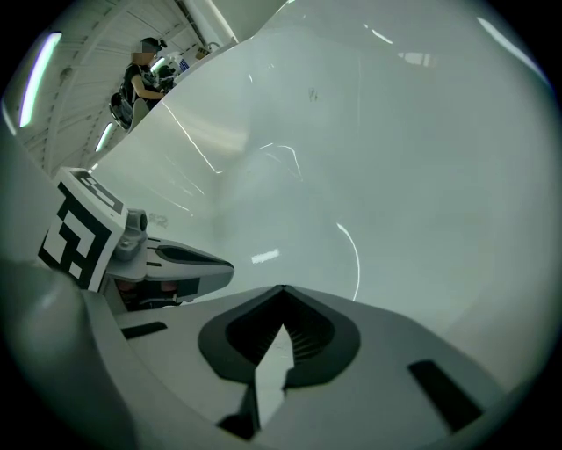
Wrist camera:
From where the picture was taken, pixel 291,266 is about 29.6 centimetres away.
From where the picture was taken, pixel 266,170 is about 46.6 centimetres away.
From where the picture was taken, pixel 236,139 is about 59.2 centimetres away.
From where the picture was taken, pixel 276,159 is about 46.4 centimetres away.
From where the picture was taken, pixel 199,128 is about 54.1 centimetres away.
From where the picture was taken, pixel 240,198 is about 46.1 centimetres away.
